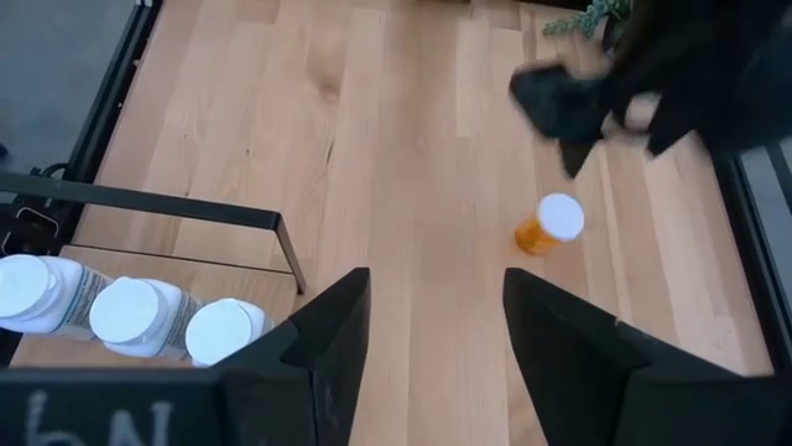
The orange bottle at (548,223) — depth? 14.8 inches
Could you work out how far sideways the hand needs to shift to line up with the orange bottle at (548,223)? right 5.2 inches
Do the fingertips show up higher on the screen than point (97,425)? yes
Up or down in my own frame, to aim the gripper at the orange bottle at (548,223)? down
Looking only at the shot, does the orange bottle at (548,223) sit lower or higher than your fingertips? higher
